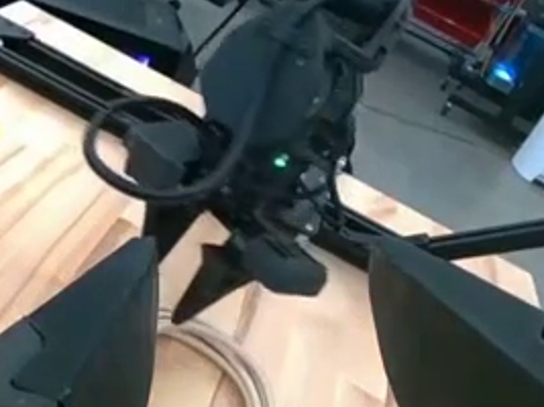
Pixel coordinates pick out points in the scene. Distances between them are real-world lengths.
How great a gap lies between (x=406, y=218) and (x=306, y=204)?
0.466 metres

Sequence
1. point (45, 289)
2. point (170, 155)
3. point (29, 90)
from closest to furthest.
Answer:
point (170, 155) < point (45, 289) < point (29, 90)

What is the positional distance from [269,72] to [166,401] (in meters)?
0.255

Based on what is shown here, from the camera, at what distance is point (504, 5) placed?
167.02 inches

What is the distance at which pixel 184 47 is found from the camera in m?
1.394

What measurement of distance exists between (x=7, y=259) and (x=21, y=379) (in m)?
0.473

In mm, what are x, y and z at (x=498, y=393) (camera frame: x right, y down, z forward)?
(23, 20, 73)

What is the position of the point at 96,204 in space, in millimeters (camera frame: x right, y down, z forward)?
(-161, 1, 595)

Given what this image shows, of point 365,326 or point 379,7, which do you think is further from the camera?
point 365,326

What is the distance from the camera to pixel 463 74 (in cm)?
432.6

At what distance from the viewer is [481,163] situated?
3.602 metres

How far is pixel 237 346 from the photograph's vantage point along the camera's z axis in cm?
53.0

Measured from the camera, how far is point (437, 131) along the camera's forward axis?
368.7cm

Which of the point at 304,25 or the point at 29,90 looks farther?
the point at 29,90

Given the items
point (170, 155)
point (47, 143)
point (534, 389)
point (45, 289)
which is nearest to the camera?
point (534, 389)

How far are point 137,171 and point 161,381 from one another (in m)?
0.169

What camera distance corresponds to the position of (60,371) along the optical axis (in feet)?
0.204

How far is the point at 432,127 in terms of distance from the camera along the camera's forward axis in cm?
371.2

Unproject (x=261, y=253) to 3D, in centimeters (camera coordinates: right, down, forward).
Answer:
(-0.7, 2.9, 39.2)

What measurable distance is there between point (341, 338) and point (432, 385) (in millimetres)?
536

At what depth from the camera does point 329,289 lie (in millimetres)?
662

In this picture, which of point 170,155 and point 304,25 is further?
point 170,155

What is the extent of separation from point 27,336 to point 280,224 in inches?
13.36
